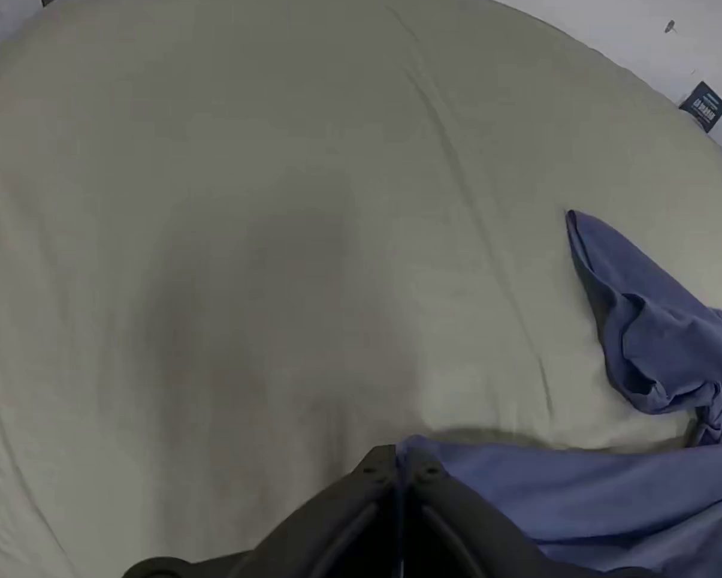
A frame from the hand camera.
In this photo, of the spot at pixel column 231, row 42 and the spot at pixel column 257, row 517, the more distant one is the spot at pixel column 231, row 42.
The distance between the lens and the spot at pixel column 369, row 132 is 21.8 cm.
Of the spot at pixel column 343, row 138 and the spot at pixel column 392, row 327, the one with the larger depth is the spot at pixel column 343, row 138.
